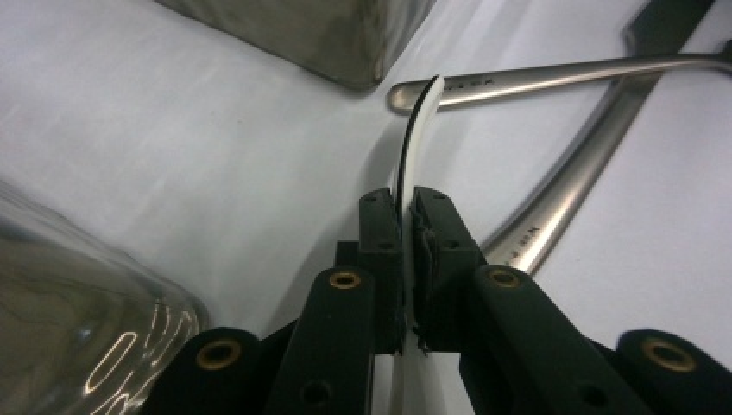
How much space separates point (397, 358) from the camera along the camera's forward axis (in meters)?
0.081

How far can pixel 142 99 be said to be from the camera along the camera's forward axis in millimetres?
139

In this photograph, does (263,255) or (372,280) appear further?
(263,255)

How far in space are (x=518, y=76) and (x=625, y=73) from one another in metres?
0.041

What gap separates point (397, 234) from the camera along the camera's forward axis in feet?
0.276

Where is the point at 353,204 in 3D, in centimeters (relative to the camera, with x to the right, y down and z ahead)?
(-0.4, -0.1, 12.5)

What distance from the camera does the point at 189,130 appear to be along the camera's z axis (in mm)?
134

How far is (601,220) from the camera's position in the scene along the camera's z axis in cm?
12.4

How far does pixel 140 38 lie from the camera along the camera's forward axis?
0.148 meters

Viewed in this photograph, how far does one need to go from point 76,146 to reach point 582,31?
19.9cm

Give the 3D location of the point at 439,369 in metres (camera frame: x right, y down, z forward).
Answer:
(0.018, 0.039, 0.091)

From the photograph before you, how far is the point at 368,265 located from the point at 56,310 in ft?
0.327

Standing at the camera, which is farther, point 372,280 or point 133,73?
point 133,73

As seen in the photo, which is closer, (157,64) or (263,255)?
(263,255)

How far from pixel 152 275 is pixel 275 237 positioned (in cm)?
3.9

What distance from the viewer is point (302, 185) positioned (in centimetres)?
12.7

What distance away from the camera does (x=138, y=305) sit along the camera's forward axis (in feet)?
0.364
